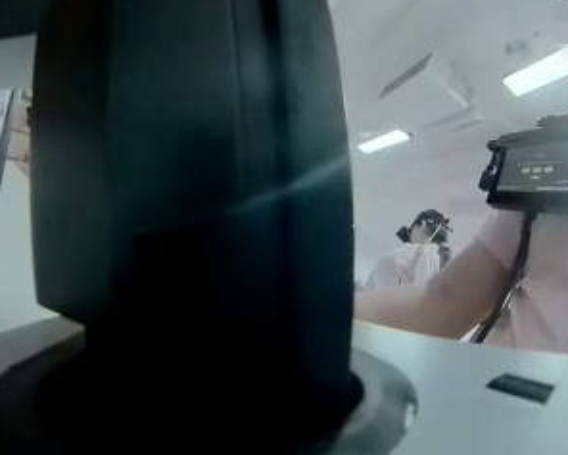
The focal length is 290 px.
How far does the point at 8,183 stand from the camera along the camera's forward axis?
12.38 inches

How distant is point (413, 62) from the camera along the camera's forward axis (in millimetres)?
2562

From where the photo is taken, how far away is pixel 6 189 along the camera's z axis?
303mm

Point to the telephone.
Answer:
(175, 95)

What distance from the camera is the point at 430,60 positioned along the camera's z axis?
2.374 metres

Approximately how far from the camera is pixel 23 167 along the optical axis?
407mm
